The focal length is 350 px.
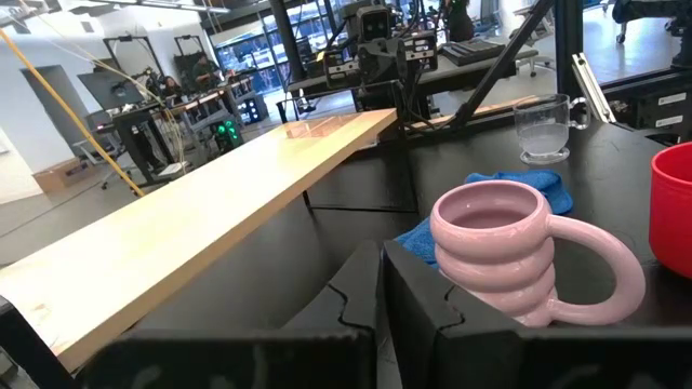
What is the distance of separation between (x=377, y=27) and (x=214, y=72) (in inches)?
178.14

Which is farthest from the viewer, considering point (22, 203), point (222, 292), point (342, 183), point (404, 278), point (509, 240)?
point (22, 203)

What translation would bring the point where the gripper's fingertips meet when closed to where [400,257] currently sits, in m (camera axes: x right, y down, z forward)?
(0.003, -0.004, -0.020)

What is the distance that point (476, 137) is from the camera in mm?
691

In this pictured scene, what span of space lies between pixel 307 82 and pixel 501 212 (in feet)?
3.46

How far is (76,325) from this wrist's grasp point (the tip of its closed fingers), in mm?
177

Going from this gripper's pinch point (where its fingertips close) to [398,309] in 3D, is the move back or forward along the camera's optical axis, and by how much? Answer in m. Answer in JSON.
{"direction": "back", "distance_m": 0.025}

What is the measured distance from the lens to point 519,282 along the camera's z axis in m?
0.23

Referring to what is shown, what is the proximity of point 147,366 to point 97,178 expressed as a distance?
649.8cm

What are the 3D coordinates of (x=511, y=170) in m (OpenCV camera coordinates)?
(0.247, -0.042, 0.528)

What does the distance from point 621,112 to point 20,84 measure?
20.913 feet

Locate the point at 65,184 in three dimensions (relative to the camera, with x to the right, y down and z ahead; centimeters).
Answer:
(-415.7, -20.2, 507.4)

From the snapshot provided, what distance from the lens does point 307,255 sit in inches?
18.48

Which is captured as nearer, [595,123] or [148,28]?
[595,123]

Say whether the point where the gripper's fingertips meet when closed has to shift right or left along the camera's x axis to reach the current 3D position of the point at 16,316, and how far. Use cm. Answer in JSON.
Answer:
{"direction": "left", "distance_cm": 15.2}

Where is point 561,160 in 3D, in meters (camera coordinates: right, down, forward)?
(0.312, -0.055, 0.510)

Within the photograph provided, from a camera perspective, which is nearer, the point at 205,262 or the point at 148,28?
the point at 205,262

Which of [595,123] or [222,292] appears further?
[595,123]

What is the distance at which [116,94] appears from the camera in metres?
3.76

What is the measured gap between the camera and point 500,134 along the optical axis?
66.9cm

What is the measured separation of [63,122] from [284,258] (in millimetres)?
6046

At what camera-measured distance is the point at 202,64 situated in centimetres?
445.2

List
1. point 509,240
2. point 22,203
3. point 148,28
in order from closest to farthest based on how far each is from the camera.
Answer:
point 509,240 → point 148,28 → point 22,203

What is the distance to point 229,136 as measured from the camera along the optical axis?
15.718 ft

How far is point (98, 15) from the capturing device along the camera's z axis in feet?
13.02

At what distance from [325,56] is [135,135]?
163.12 inches

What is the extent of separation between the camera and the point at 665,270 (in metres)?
0.28
